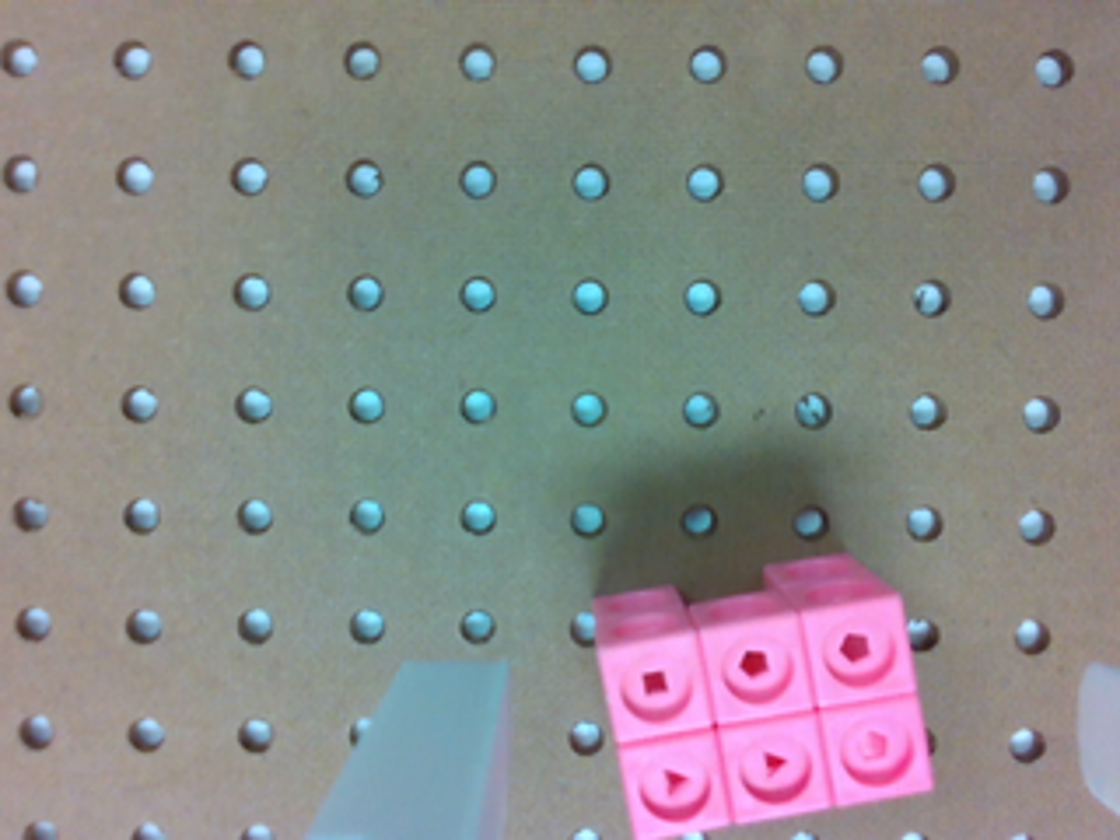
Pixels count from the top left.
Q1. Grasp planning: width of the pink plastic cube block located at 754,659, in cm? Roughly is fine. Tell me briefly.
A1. About 2 centimetres across.

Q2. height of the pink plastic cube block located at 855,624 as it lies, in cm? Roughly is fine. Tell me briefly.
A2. I'd say 4 centimetres.

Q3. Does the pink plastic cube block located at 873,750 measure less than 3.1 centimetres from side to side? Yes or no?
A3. Yes.

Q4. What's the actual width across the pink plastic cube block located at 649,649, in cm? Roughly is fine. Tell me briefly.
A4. Just about 2 centimetres.

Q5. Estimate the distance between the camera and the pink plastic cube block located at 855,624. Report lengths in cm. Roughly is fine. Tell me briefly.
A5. Somewhere near 21 centimetres.

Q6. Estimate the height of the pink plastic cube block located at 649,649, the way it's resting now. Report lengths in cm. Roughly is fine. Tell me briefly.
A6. It's 4 centimetres tall.

